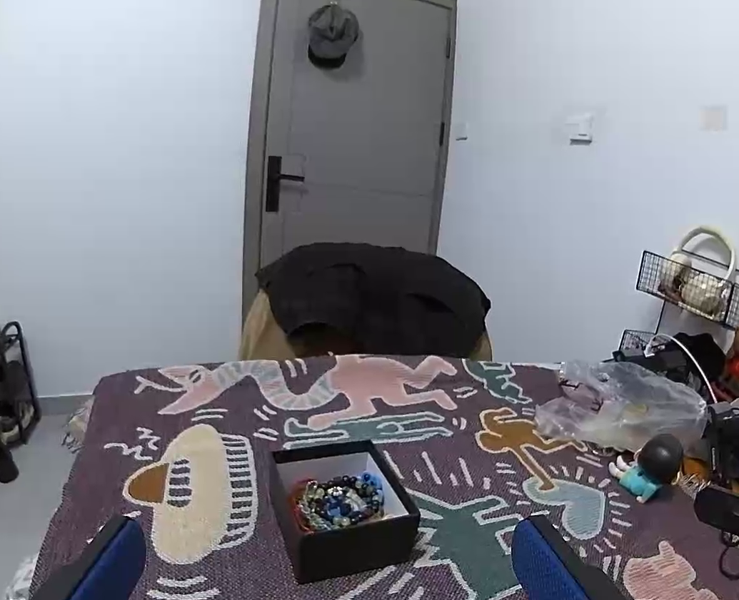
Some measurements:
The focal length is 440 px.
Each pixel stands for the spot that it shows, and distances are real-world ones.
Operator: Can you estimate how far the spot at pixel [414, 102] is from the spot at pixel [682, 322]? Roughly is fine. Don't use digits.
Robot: one hundred forty-four centimetres
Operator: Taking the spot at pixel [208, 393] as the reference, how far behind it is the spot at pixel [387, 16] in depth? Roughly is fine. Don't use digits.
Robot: one hundred eleven centimetres
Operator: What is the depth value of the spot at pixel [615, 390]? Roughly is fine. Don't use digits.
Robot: sixty-one centimetres
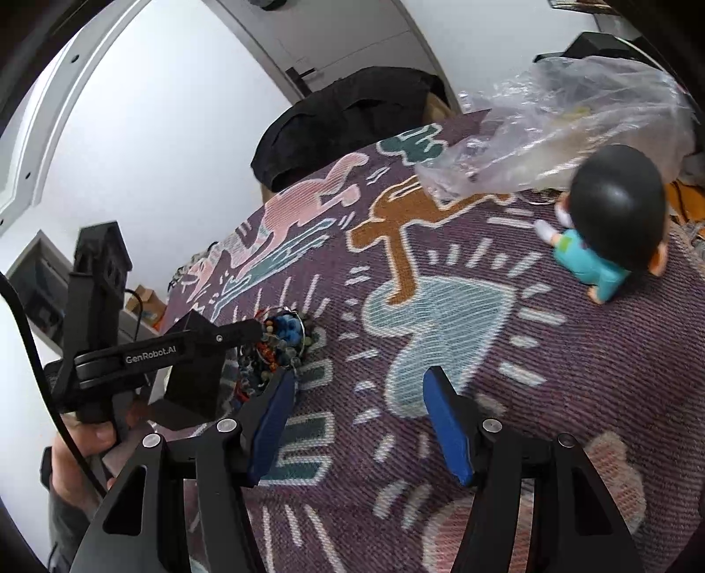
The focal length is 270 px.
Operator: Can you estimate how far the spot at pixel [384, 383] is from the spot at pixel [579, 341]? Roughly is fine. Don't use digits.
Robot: twelve centimetres
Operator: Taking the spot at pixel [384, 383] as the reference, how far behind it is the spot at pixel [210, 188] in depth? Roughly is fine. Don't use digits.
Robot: one hundred thirty-five centimetres
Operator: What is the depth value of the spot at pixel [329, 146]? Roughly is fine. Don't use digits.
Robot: fifty-six centimetres
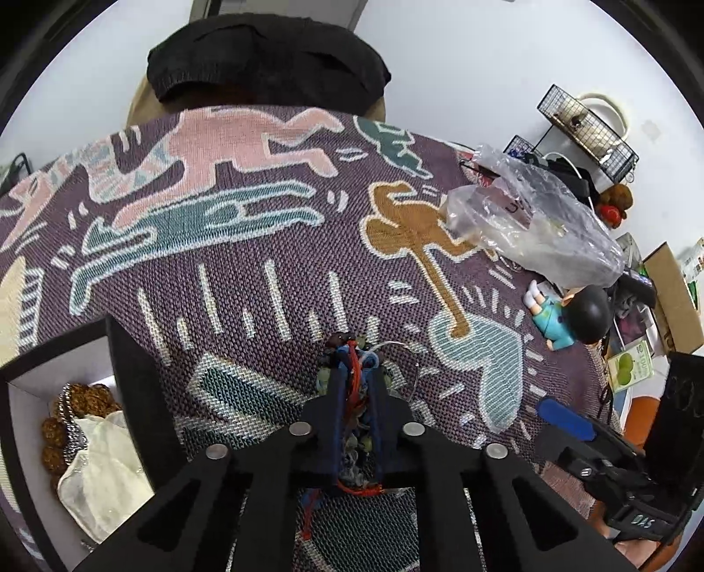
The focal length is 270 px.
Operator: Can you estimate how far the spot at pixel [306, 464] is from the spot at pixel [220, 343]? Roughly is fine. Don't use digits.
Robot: ten centimetres
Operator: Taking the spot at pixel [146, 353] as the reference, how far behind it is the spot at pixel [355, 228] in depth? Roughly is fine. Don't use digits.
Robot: eleven centimetres
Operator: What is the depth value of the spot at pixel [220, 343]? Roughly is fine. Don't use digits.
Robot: fifteen centimetres
